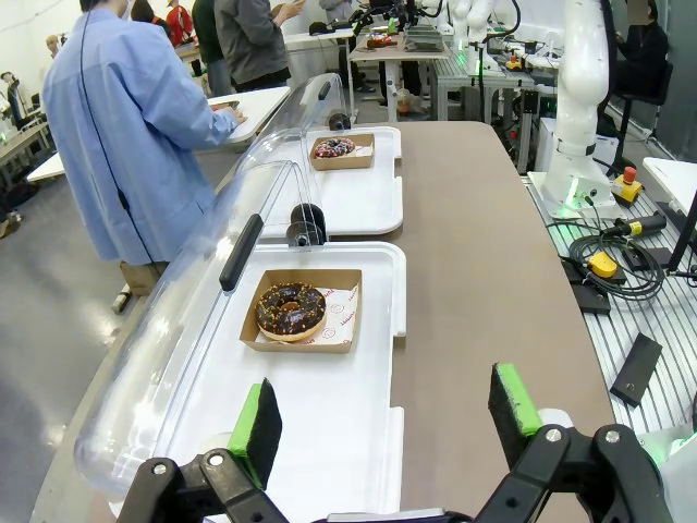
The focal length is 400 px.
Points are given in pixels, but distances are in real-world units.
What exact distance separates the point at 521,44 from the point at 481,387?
289.5 cm

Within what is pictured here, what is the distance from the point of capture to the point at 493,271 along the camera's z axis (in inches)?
22.15

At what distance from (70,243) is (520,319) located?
2.953 meters

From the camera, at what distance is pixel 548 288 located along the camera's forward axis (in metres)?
0.526

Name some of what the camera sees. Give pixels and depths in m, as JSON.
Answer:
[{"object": "chocolate donut", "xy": [290, 311], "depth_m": 0.501}, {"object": "sprinkled donut", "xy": [334, 147], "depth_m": 0.866}]

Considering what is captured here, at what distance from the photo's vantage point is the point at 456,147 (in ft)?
2.932

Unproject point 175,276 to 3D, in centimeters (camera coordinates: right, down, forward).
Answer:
(-16.2, 0.9, 35.2)

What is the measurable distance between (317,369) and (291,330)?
0.189 ft

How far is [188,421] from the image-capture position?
418 millimetres

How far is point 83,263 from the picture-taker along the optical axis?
218.9 cm

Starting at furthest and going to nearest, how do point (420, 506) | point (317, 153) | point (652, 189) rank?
1. point (652, 189)
2. point (317, 153)
3. point (420, 506)

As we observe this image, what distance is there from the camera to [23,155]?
333.0cm

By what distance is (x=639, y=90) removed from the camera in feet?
6.644

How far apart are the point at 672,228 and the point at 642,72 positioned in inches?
80.19

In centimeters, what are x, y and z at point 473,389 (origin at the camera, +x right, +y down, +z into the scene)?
(14.4, 14.0, 42.1)

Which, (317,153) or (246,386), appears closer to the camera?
(246,386)

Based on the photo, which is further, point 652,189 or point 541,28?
point 652,189

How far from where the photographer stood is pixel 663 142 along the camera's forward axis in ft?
8.959
